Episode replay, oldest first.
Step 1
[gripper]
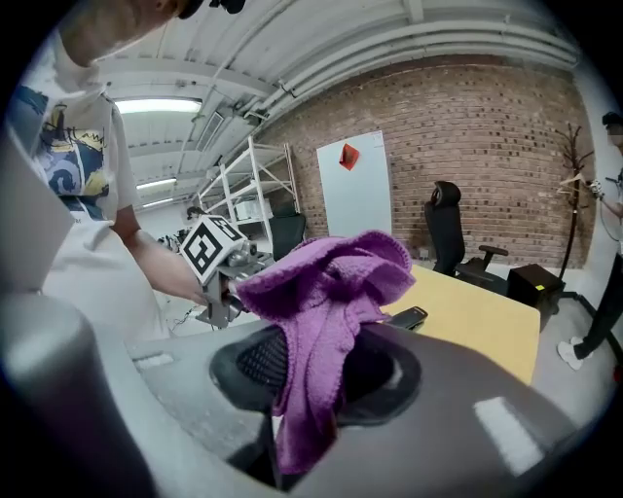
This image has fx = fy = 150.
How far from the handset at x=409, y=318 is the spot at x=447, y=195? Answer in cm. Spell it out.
ninety-two centimetres

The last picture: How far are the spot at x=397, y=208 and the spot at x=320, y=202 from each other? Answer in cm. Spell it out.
ninety-four centimetres

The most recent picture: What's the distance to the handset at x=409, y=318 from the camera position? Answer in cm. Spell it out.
thirty centimetres

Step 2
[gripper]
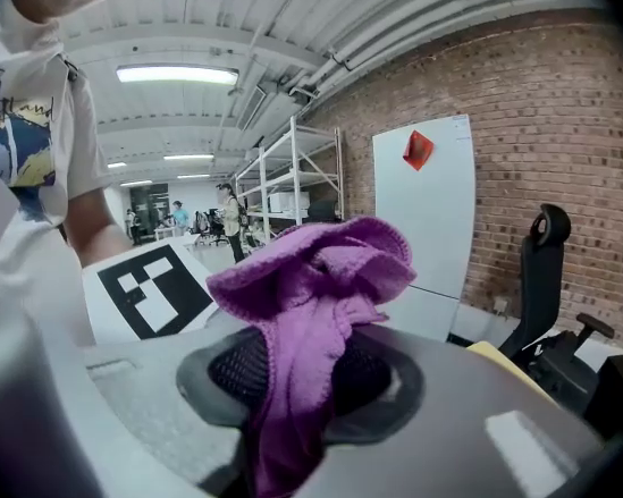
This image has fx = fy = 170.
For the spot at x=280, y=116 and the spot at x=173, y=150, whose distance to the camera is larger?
the spot at x=173, y=150

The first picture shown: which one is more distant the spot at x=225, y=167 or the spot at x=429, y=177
the spot at x=225, y=167

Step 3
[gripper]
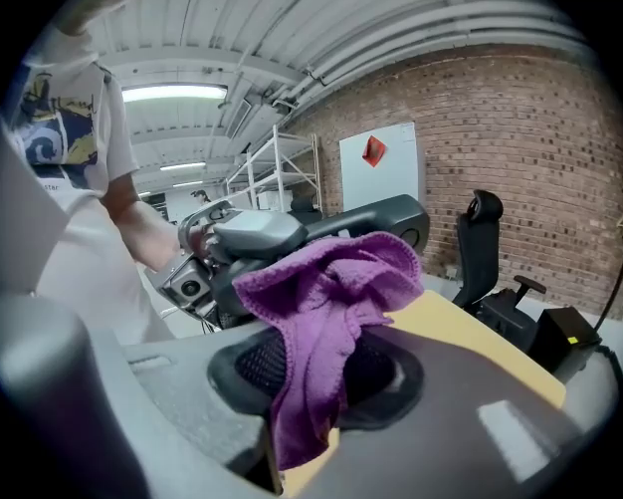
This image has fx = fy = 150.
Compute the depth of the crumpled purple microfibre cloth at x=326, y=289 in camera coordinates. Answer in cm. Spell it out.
nine centimetres

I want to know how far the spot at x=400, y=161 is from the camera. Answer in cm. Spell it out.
sixty-eight centimetres

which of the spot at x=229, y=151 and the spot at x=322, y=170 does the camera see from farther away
the spot at x=229, y=151

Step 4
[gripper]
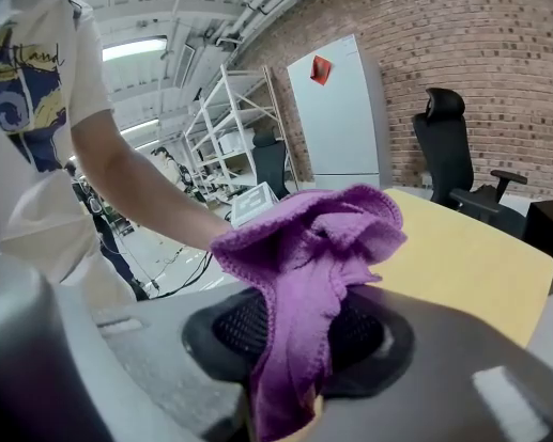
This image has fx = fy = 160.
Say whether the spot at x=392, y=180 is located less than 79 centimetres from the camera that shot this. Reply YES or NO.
NO

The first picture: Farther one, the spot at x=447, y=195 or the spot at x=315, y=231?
the spot at x=315, y=231

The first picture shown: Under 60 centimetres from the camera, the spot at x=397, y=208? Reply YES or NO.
NO

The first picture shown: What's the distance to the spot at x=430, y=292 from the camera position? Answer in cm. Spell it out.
forty-four centimetres

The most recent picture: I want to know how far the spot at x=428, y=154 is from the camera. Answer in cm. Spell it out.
fifty-five centimetres

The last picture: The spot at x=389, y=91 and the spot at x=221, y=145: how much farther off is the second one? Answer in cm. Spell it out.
one hundred thirty-one centimetres

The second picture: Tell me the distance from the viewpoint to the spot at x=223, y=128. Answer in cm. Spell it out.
two hundred forty-nine centimetres

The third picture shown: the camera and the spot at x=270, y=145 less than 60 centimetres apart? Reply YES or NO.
NO

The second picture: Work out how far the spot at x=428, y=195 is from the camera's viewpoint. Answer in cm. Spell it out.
seventy centimetres

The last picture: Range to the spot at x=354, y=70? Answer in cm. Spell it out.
fifty-seven centimetres

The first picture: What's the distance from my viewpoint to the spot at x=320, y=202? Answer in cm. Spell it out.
one hundred eighty-eight centimetres

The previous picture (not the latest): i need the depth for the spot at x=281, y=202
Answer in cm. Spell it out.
one hundred sixty centimetres

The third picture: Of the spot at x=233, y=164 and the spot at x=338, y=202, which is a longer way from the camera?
the spot at x=233, y=164

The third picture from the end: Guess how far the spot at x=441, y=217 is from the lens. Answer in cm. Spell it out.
sixty-seven centimetres

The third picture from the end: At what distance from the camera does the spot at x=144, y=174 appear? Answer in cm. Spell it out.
three hundred sixty-one centimetres

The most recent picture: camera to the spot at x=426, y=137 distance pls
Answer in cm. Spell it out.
fifty-two centimetres

